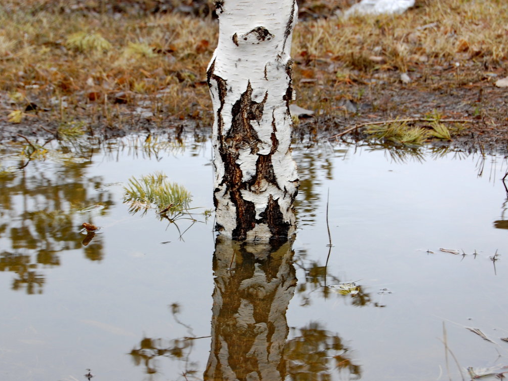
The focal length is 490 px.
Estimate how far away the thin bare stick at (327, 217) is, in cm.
256.2
